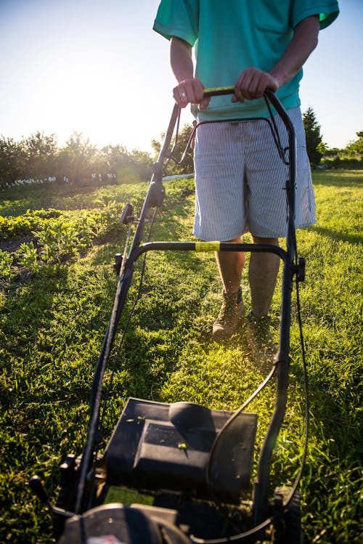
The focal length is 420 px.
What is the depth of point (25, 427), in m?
1.310
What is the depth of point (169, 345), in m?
1.683
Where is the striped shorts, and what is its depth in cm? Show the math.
Position in the image: (248, 180)
Edges: (225, 240), (290, 109)
Apparent size = √((290 − 225)² + (240 − 109)²) = 146 px
Real size ≈ 49.6 cm
Distance from the camera = focal length × real size ÷ apparent size = 420 × 49.6 ÷ 146 = 142.7 cm
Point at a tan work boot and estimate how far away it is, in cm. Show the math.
Position in the image: (260, 340)
Edges: (251, 311), (266, 370)
Apparent size = √((266 − 251)² + (370 − 311)²) = 61 px
Real size ≈ 22.4 cm
Distance from the camera = focal length × real size ÷ apparent size = 420 × 22.4 ÷ 61 = 154.2 cm
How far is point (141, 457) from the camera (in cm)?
89.2
